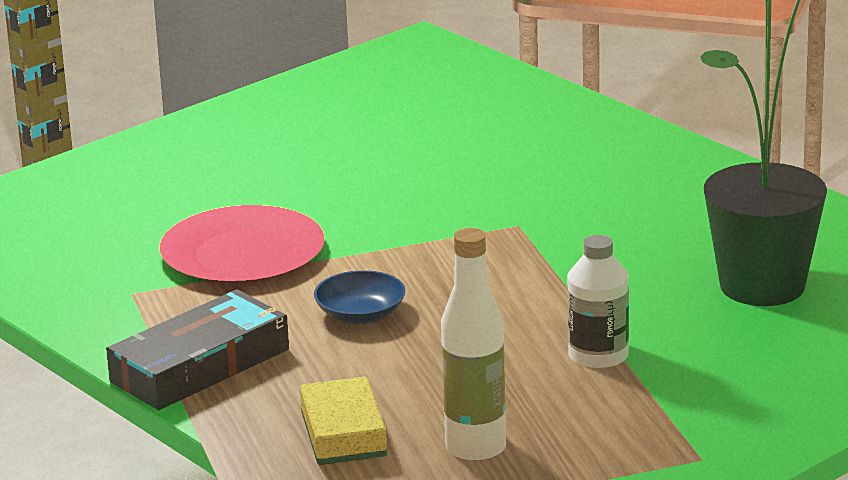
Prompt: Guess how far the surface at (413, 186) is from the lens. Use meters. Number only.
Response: 3.16

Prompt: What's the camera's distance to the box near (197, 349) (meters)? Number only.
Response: 2.74

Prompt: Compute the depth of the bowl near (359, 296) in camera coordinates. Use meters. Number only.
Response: 2.91

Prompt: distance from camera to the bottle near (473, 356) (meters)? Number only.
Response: 2.56

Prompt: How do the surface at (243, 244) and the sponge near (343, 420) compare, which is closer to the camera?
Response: sponge near (343, 420)

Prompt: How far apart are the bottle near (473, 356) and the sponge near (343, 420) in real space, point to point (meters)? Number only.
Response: 0.16

